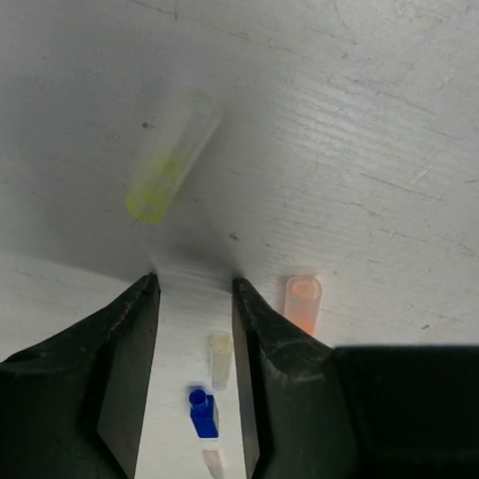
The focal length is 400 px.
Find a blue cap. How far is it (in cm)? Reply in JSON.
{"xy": [203, 412], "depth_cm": 19.9}
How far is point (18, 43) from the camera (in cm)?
9.6
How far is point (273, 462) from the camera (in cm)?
7.4
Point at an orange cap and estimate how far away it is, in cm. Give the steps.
Pixel: (303, 303)
Edge pixels: (282, 300), (319, 306)
Span in pixels = sqrt((319 - 282)^2 + (306 - 300)^2) = 37 px
Actual span ≈ 1.4 cm
Depth = focal length * actual span / span in pixels = 400 * 1.4 / 37 = 15.1 cm
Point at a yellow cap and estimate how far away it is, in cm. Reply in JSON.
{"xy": [165, 170], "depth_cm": 11.8}
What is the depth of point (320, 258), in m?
0.139
